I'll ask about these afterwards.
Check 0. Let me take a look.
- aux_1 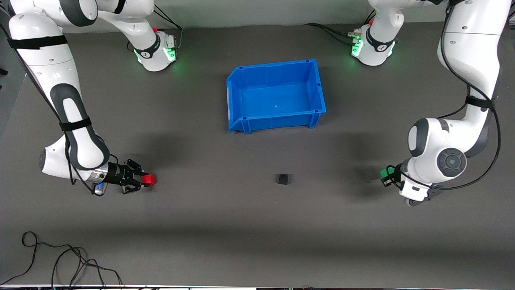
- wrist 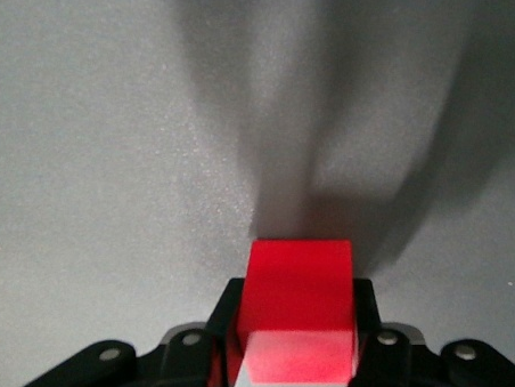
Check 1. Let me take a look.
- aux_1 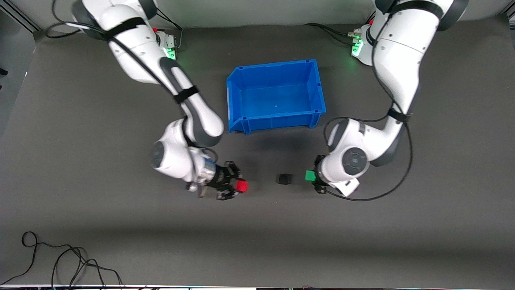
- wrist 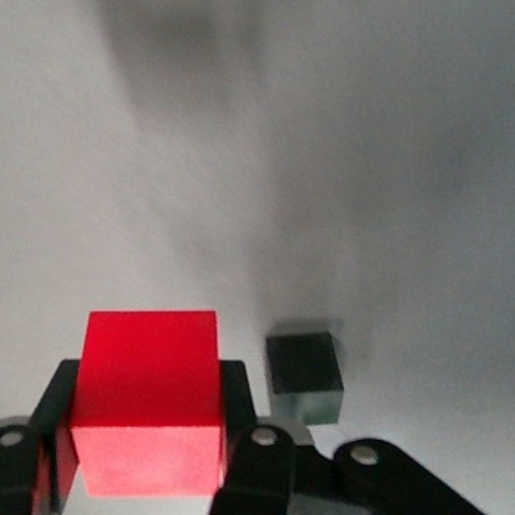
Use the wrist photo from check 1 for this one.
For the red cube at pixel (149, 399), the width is 3.6 centimeters.
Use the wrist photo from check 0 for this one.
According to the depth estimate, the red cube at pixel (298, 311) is 13.4 centimeters from the camera.
